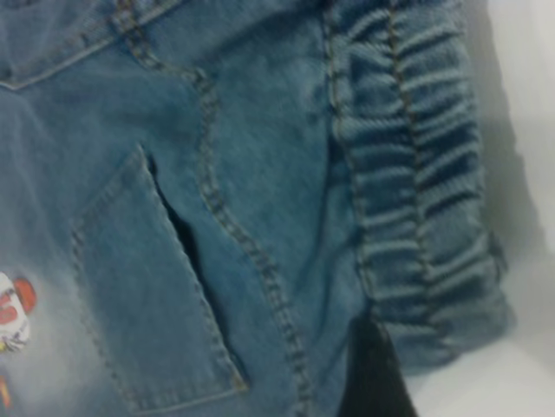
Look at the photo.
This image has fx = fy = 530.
Q: How far does the camera sit from the point at x=248, y=360 in inches? Leave out the unit.
A: 8.6
Q: How far into the scene is the point at x=79, y=333, counting from the camera in inches? Leave out the unit.
A: 12.9
Q: How far is the point at x=47, y=43 from where the picture was taken in inches? Leave out the unit.
A: 9.7
Q: If you measured straight from the point at x=350, y=229 to the point at x=154, y=334 with a ruler, what would you get in inches? Leave out the unit.
A: 5.7
Q: Give me the depth of the point at x=153, y=62. In inches, please. Leave out the unit.
A: 7.9
Q: Find the real distance, not the image one, between the point at x=47, y=43 and the point at x=248, y=360. In inches, please. Leave out the unit.
A: 6.7
